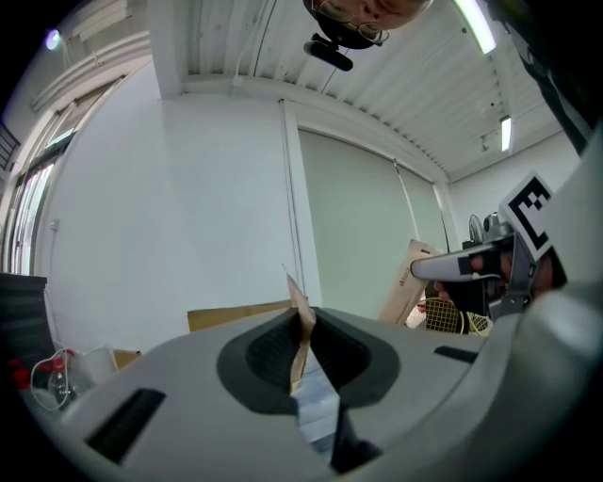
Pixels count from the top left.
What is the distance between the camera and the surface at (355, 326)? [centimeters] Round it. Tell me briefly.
The surface at (355, 326) appears at a camera distance of 8 cm.

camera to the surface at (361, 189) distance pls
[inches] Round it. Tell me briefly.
The distance from the camera to the surface at (361, 189) is 55 in.

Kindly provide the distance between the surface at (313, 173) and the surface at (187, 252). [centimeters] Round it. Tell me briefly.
distance from the surface at (313, 173) to the surface at (187, 252) is roughly 112 cm

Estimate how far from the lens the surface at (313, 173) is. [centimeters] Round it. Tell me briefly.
The surface at (313, 173) sits 120 cm from the camera.

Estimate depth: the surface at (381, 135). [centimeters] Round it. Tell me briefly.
Measured from the camera, the surface at (381, 135) is 160 cm away.

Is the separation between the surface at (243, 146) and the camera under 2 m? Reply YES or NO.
YES.

